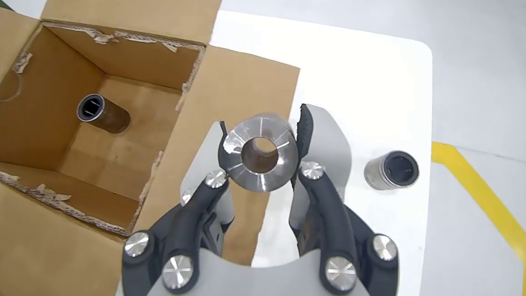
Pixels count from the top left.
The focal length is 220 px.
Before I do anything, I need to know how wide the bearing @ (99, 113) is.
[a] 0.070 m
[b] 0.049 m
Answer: b
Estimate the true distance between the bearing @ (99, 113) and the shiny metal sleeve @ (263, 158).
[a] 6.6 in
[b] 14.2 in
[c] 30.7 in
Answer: b
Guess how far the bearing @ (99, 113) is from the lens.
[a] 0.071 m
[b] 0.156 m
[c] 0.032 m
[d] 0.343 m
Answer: d
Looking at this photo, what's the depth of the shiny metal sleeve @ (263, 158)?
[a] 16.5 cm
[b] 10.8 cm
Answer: b
